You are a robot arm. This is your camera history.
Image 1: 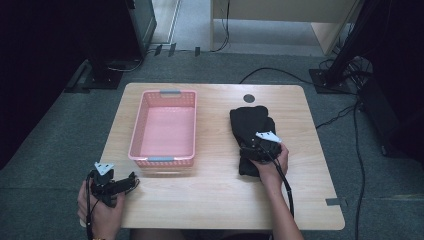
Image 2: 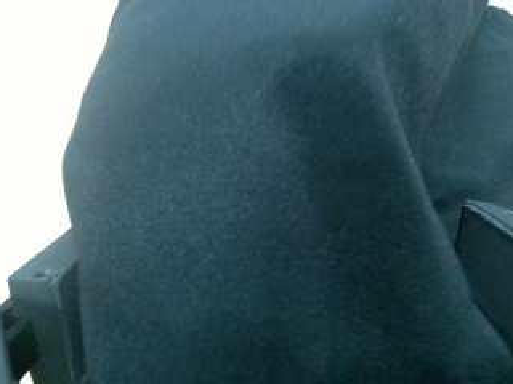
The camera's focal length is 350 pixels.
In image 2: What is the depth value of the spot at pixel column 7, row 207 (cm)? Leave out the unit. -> 13.7
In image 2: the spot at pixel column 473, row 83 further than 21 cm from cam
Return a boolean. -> False
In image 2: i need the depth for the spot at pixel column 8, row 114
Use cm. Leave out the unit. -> 16.6
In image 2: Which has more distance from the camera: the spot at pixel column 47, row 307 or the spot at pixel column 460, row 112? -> spot at pixel column 460, row 112
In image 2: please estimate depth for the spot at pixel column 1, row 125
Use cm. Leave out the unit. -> 16.3
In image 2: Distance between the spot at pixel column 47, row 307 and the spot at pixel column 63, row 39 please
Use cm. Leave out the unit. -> 18.5
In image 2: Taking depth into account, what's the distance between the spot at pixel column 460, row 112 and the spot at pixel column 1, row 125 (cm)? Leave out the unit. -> 19.8
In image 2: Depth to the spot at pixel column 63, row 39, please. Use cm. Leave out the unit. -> 19.7
